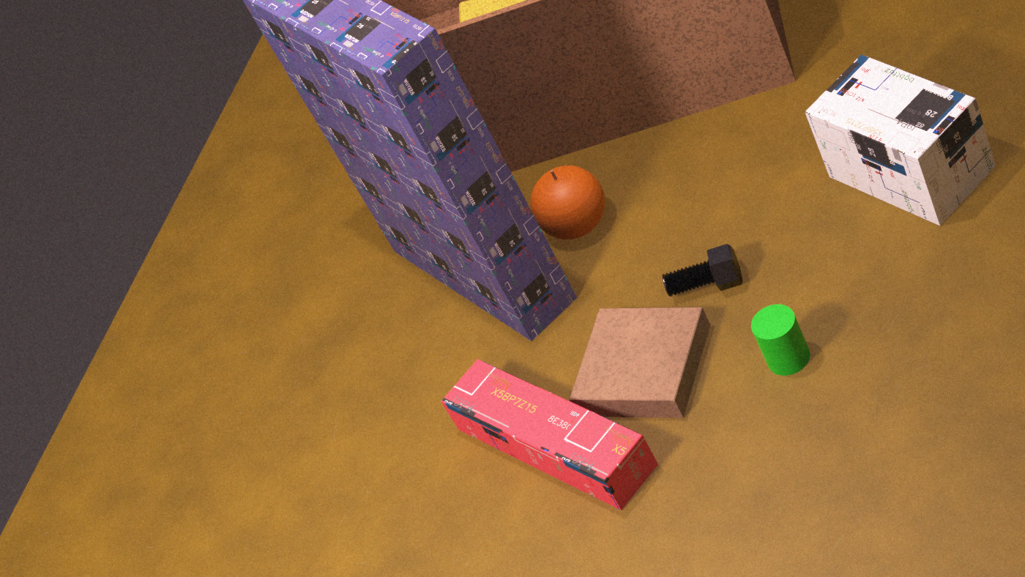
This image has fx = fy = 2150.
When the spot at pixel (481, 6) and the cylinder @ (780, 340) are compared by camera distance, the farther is the spot at pixel (481, 6).
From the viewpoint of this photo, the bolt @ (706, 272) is 1.72 metres away.
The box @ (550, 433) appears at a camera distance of 1.64 metres.
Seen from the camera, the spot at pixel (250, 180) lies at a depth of 2.04 metres.
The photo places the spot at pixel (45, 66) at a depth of 3.59 metres.
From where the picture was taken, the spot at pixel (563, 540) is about 1.62 metres away.
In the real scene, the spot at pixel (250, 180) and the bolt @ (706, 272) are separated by 0.53 metres, point to point.
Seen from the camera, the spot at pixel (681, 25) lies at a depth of 1.81 metres.
